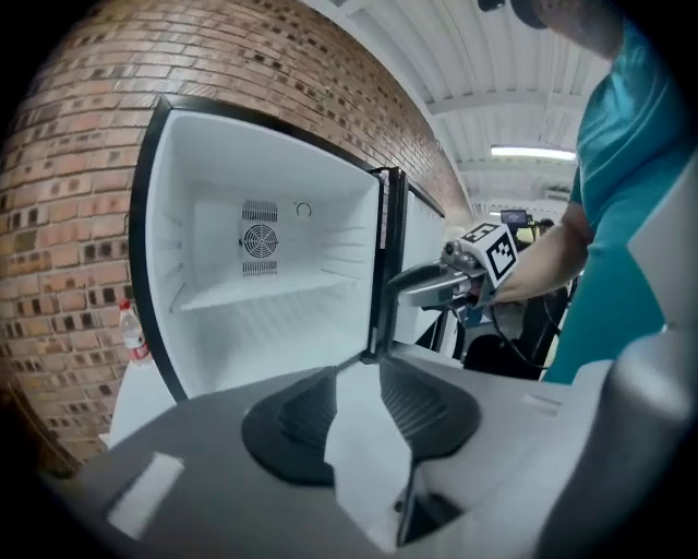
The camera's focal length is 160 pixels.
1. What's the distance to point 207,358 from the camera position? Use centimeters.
I'd say 26.9 centimeters.
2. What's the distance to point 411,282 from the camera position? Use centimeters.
I'd say 25.7 centimeters.
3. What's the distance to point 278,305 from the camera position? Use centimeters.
I'd say 42.6 centimeters.
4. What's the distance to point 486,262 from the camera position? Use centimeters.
I'd say 17.9 centimeters.
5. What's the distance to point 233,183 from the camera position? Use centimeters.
I'd say 28.3 centimeters.
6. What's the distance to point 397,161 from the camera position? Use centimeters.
I'd say 96.4 centimeters.
